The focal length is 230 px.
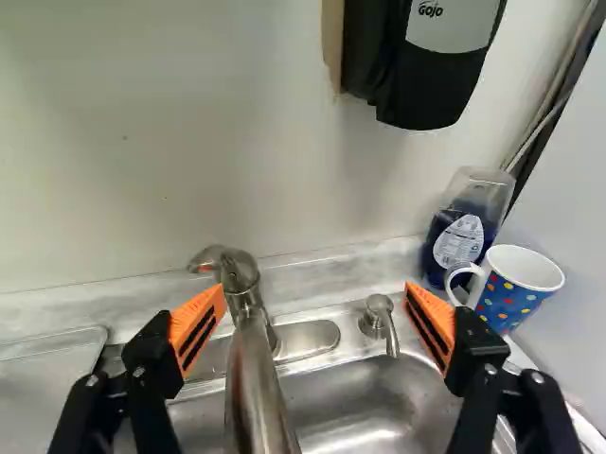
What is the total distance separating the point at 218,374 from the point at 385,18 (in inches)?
17.49

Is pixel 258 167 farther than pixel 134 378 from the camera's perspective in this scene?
Yes

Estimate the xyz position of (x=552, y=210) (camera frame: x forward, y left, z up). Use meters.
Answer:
(0.297, -0.324, 0.034)

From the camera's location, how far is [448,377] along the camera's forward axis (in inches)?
4.70

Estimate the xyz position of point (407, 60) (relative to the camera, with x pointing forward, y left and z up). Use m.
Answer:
(0.179, -0.076, 0.140)

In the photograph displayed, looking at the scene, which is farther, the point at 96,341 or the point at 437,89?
the point at 96,341

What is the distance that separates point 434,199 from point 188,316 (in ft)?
1.309

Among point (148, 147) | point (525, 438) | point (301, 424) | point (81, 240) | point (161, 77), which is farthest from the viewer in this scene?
point (301, 424)

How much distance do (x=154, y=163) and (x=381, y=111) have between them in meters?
0.260

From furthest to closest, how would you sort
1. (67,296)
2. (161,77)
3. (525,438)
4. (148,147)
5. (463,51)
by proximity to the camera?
(67,296), (148,147), (161,77), (463,51), (525,438)

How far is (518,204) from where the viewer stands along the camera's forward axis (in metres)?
0.340

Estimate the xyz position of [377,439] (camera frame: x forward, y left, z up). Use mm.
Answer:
(412, -121, -378)

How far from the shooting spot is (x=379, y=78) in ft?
0.658

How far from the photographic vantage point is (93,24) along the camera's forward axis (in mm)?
187

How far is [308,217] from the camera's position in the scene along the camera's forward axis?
36.2 cm

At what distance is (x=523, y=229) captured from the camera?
1.105 ft

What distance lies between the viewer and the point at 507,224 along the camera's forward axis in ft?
1.185

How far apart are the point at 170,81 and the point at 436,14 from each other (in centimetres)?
24.4

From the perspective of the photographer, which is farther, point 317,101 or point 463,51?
point 317,101

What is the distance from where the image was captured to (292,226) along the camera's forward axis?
367 millimetres

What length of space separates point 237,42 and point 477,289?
432 mm

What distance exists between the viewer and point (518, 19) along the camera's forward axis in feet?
0.818

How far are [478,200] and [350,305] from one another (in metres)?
0.264
